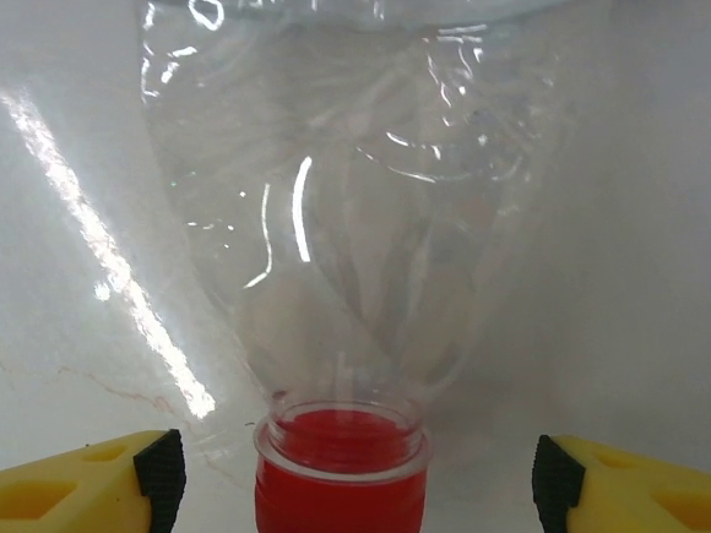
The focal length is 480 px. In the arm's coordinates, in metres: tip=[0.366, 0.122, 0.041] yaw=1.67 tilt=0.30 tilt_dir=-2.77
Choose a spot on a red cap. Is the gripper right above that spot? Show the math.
Red cap: pixel (331, 525)
Going straight down, the gripper lands at: (358, 455)
Error right in the picture ≈ -0.002 m
Error up in the picture ≈ -0.002 m
Picture right, in the arm's axes = (cos(yaw), sin(yaw)) = (cos(1.67), sin(1.67)) = (-0.099, 0.995)
Picture up, in the arm's axes = (-sin(yaw), cos(yaw)) = (-0.995, -0.099)
Move = error right × picture right + error up × picture up = -0.002 × (-0.099, 0.995) + (-0.002) × (-0.995, -0.099) = (0.002, -0.002) m
Target = tip + move = (0.366, 0.122) + (0.002, -0.002) = (0.368, 0.120) m
Length of the move = √(0.002² + (-0.002)²) = 0.003 m
Lined up (within 0.02 m)? 0.003 < 0.02, so yes
